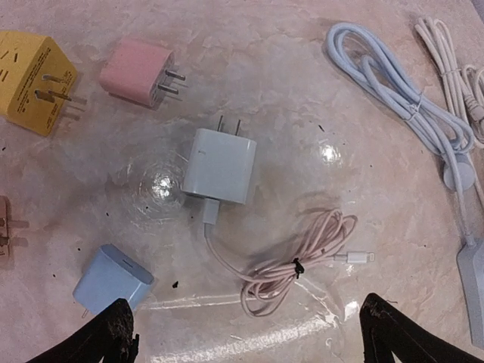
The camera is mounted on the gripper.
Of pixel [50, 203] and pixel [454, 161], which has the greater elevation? Pixel [454, 161].
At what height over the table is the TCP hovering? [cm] About 9 cm.
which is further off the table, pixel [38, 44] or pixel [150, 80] Pixel [38, 44].
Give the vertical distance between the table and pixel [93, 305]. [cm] About 3 cm.
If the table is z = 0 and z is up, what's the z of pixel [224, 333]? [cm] About 0 cm.
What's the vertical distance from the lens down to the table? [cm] About 19 cm.
